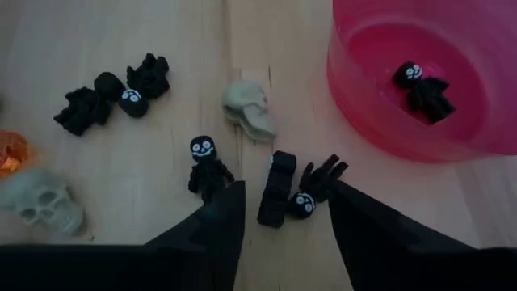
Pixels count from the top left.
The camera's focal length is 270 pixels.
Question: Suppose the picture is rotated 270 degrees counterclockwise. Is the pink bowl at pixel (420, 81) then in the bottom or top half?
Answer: bottom

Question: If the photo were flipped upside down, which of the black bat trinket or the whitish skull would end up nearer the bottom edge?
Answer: the whitish skull

